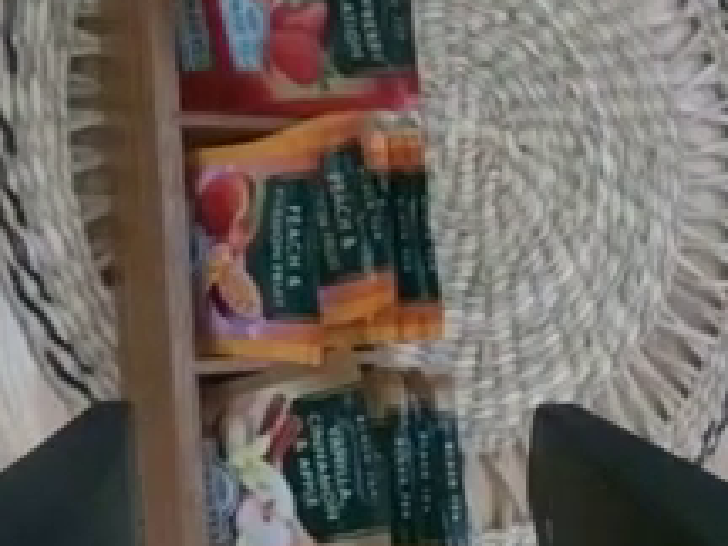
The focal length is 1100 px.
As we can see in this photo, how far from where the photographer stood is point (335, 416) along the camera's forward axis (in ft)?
1.064

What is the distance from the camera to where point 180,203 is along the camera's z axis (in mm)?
331

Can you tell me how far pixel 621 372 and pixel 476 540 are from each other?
0.103 m

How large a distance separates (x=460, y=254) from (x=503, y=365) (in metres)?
0.048

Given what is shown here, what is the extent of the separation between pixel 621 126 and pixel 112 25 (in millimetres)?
242

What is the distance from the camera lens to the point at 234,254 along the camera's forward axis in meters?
0.332

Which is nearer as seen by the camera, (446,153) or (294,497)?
(294,497)

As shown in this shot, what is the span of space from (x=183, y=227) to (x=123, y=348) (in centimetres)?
5.3

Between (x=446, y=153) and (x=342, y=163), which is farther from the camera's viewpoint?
(x=446, y=153)

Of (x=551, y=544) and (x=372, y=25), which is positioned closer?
(x=551, y=544)

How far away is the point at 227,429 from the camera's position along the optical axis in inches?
13.33

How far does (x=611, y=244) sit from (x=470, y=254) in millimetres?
76

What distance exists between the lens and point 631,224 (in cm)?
49.5

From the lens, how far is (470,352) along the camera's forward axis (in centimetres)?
44.1

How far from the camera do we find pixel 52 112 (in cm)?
36.3

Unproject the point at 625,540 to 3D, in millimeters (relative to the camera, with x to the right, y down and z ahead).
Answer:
(20, 21, 89)

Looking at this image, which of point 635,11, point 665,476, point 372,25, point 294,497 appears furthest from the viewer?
point 635,11

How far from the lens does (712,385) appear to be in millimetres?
506

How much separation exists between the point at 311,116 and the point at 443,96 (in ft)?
0.383

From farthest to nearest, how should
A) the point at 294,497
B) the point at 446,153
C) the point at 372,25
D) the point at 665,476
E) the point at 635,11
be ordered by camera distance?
the point at 635,11
the point at 446,153
the point at 372,25
the point at 294,497
the point at 665,476

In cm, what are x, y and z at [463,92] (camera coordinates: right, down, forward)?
(3.9, -7.4, 45.6)

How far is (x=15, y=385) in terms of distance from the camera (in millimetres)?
350

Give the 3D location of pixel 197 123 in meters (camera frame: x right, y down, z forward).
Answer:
(-0.053, -0.047, 0.337)
